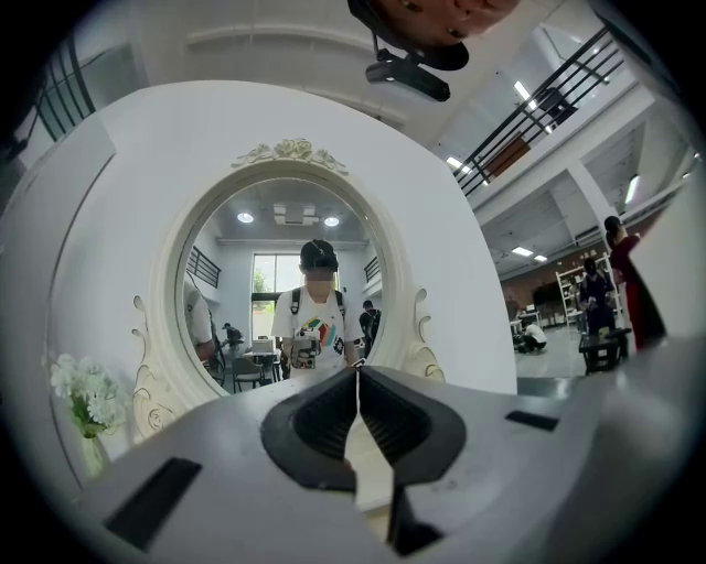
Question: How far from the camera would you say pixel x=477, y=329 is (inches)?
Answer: About 18.4 inches.

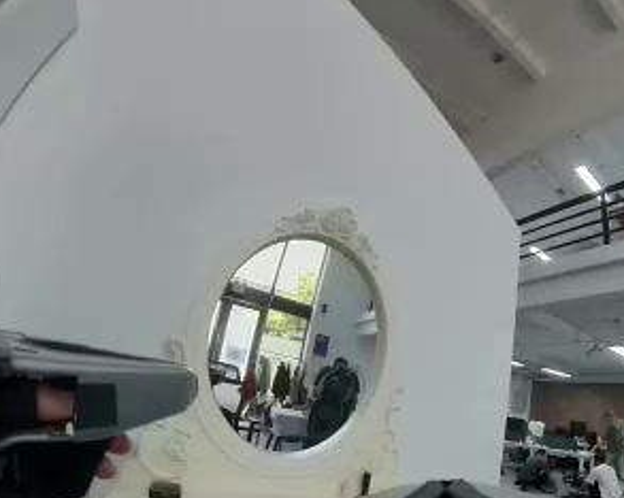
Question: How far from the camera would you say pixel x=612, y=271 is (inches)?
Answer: About 86.9 inches.

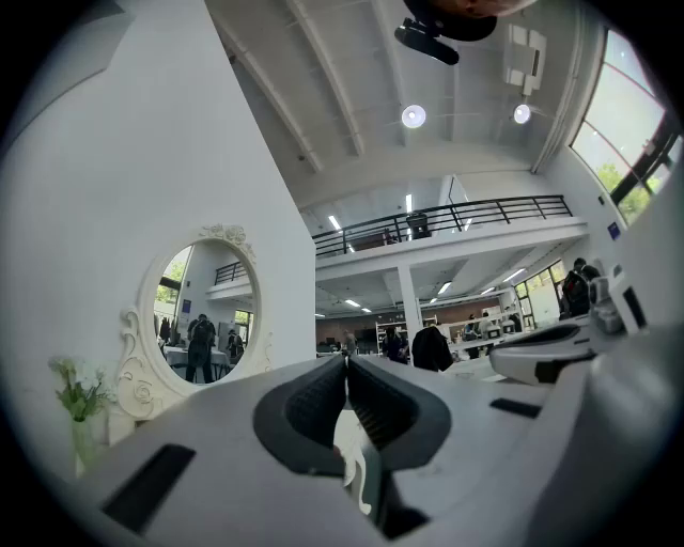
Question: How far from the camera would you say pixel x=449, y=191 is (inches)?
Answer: About 176.6 inches.

